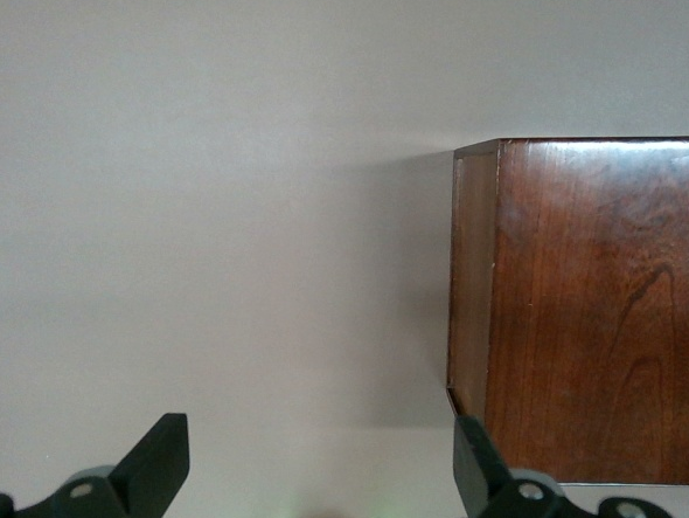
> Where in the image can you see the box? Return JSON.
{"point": [603, 310]}
